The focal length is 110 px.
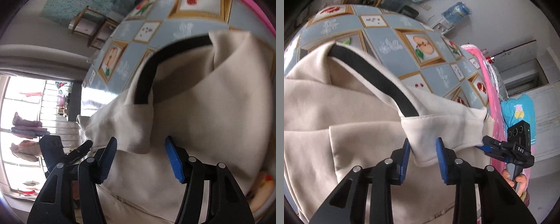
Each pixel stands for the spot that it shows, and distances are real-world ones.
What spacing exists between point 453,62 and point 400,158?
13.31 inches

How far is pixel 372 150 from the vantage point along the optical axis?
0.098 m

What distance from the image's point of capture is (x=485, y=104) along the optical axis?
0.349m

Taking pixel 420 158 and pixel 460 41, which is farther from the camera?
pixel 460 41

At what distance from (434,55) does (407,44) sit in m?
0.086

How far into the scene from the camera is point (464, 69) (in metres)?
0.358

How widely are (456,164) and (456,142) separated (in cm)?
10.1

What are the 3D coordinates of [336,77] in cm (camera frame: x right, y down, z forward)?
(-9.7, -4.4, 8.6)

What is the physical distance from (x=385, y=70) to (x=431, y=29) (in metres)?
0.331

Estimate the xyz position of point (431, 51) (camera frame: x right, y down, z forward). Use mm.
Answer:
(26, -173, 245)

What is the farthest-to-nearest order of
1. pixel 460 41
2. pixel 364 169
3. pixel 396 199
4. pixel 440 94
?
1. pixel 460 41
2. pixel 440 94
3. pixel 396 199
4. pixel 364 169

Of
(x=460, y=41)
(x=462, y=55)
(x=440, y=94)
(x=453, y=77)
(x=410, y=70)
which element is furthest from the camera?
(x=460, y=41)

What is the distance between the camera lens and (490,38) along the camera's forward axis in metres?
1.277

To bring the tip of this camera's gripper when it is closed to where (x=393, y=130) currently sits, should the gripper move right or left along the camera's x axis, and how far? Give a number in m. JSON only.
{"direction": "left", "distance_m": 0.031}

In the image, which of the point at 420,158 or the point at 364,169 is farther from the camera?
the point at 420,158

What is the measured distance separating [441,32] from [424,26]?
4.446ft

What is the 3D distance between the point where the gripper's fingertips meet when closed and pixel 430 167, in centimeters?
4.5

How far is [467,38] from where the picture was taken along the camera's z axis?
1.424 metres

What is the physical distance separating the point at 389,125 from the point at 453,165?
77mm

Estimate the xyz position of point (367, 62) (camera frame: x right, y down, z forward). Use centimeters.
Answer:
(-5.4, -5.3, 8.6)

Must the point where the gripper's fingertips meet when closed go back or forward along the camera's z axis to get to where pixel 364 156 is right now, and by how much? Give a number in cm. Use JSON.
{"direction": "back", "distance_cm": 3.9}

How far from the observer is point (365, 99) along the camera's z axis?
0.102m

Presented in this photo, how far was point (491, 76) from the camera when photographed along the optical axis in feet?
1.961

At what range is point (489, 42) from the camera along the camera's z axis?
1.369m

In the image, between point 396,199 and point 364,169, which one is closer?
point 364,169

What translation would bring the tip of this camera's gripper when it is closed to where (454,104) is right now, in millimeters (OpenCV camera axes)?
(61, -56, 60)

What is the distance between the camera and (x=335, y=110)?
0.076 meters
